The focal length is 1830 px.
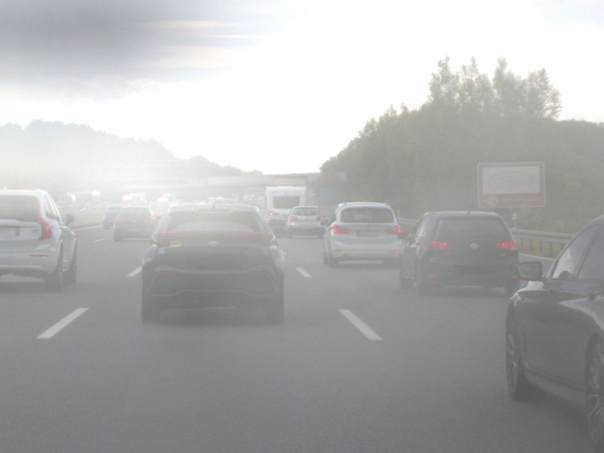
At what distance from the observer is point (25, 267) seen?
29.3 metres

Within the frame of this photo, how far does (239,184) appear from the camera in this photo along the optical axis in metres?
21.6

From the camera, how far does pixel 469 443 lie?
12196 mm

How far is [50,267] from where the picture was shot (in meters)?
29.4

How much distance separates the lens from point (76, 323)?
78.3ft

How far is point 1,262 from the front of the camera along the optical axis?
1153 inches

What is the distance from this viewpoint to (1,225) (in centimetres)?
2926

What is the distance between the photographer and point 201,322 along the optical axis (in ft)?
70.6
